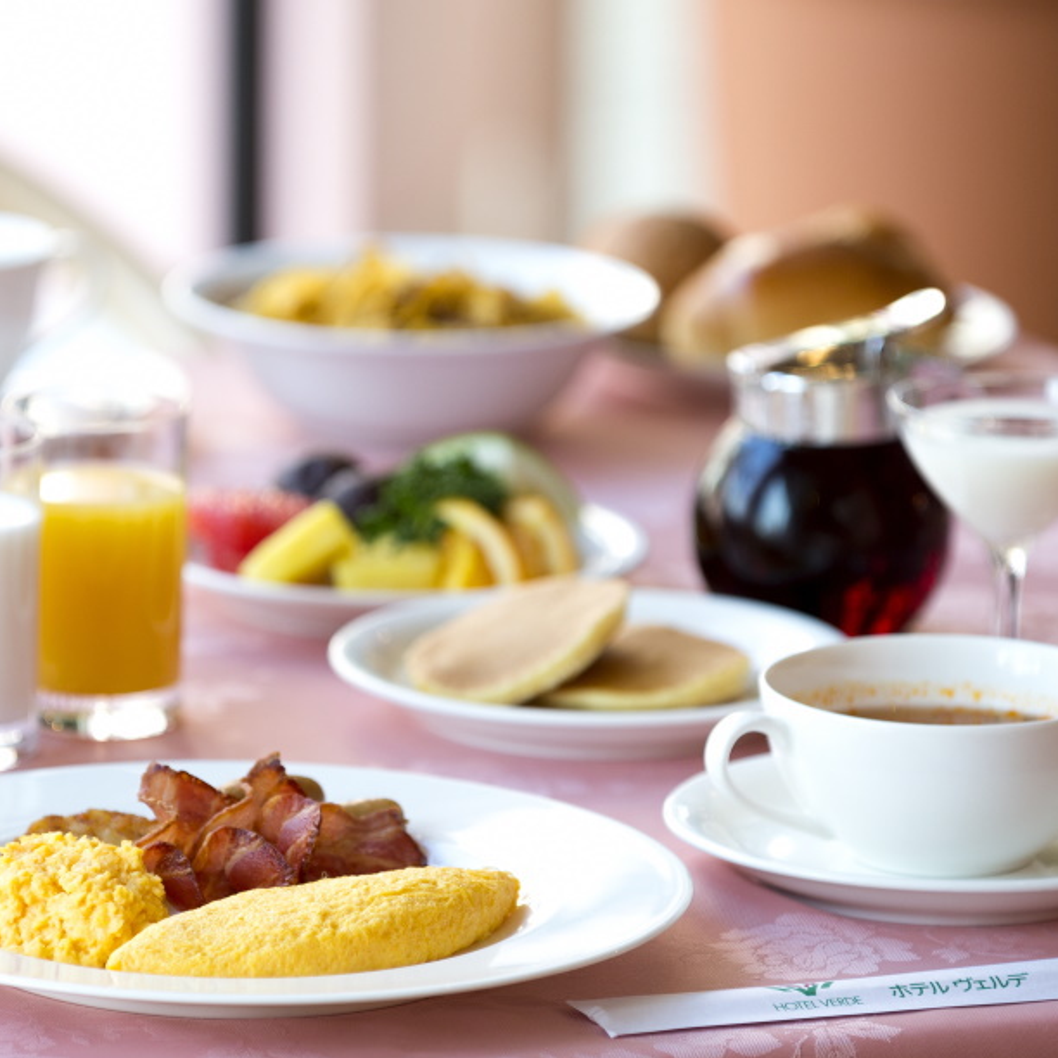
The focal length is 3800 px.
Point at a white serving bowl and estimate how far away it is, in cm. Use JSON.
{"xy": [414, 360], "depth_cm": 148.2}
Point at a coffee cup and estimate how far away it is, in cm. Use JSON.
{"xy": [943, 747], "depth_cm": 100.2}
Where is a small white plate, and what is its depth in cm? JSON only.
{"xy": [455, 825], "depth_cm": 105.2}
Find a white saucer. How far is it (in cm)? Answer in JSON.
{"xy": [1026, 894], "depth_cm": 101.1}
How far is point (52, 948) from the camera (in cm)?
95.6
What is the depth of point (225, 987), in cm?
93.2
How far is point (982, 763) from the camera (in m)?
1.001
